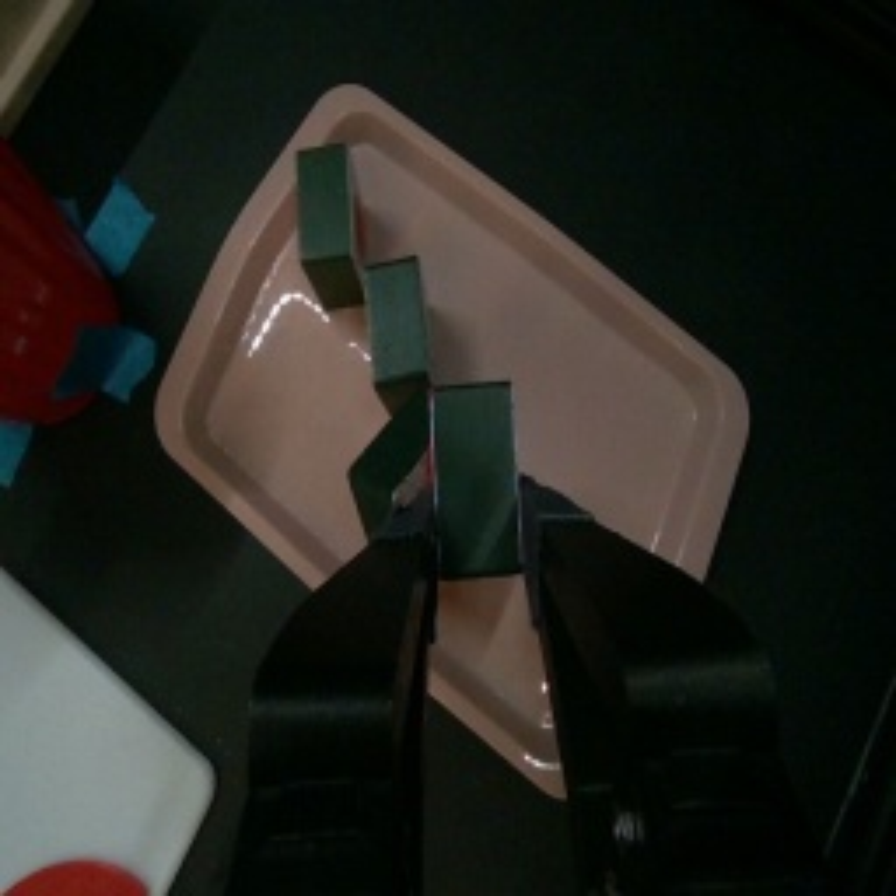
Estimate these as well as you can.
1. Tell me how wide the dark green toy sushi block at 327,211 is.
About 2.3cm.
